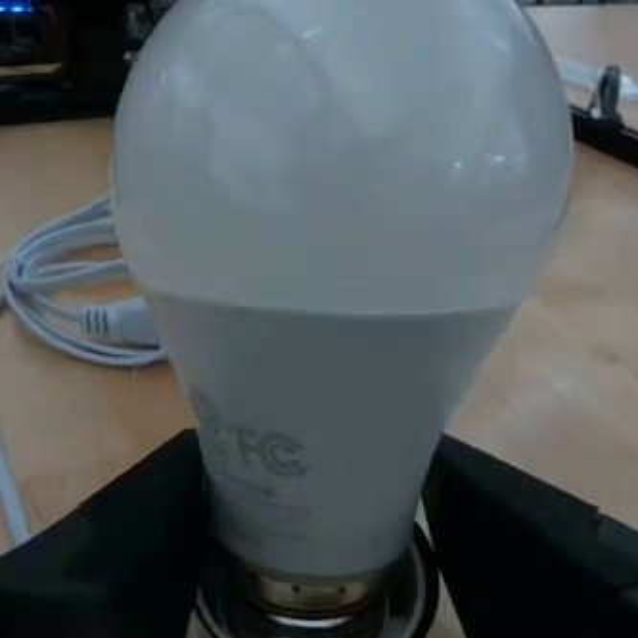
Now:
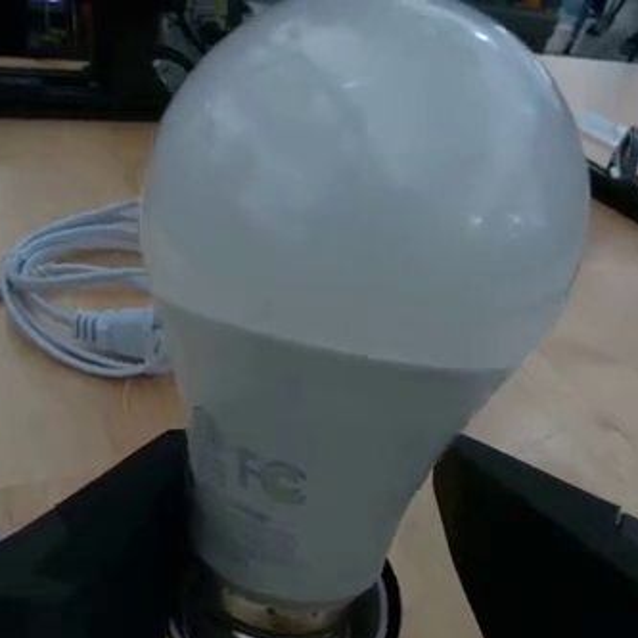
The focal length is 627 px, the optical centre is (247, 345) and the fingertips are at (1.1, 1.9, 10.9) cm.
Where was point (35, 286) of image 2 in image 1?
[38, 287]
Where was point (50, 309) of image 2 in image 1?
[56, 308]
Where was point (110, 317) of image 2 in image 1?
[119, 308]
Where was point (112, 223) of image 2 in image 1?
[102, 217]
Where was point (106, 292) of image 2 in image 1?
[110, 284]
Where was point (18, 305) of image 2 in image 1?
[23, 307]
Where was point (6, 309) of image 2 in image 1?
[13, 312]
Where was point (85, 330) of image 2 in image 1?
[96, 324]
